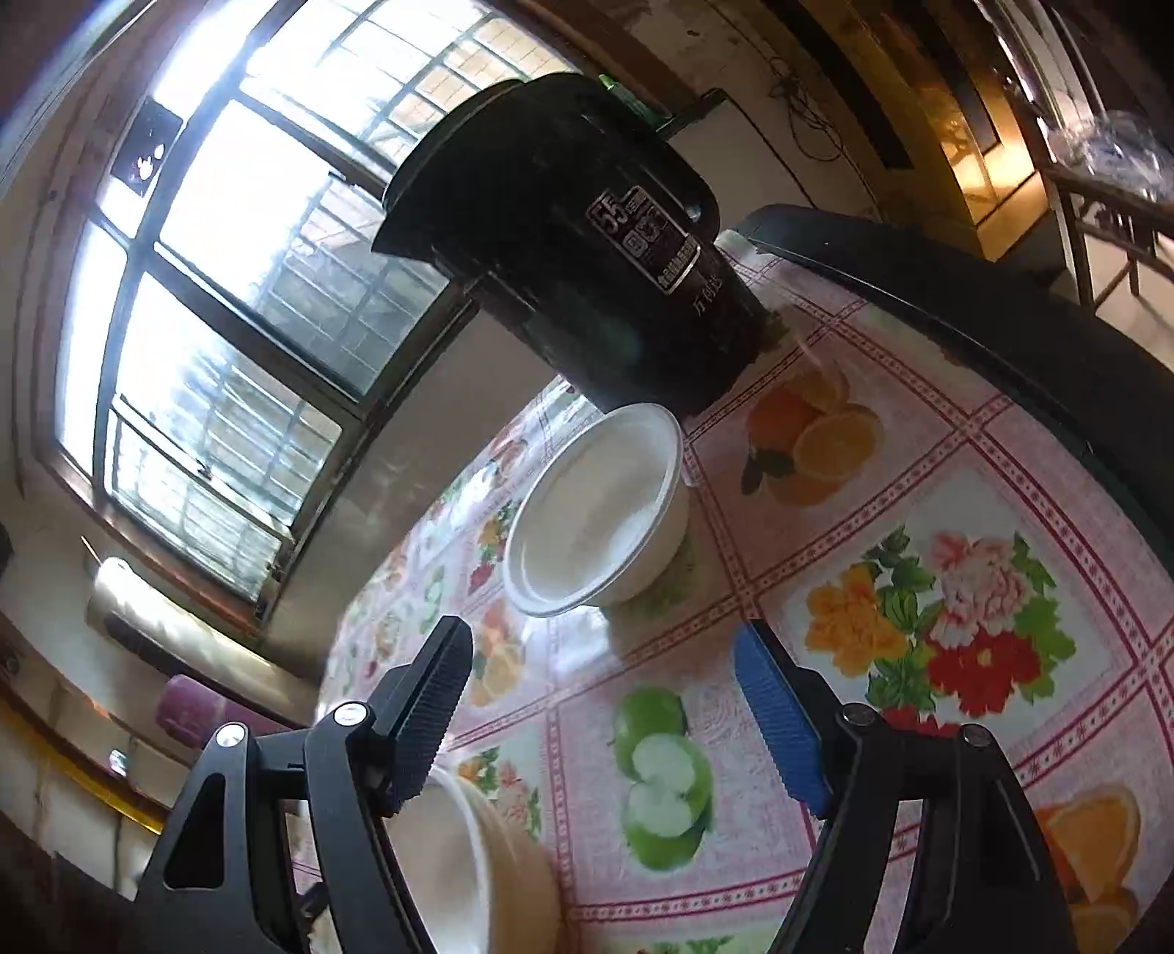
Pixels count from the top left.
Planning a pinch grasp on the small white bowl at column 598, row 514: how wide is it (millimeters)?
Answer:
121mm.
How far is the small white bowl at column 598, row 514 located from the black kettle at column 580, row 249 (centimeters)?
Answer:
16.7cm.
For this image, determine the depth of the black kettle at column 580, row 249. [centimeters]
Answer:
23.3cm.
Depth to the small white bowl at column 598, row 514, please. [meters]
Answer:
0.295m.
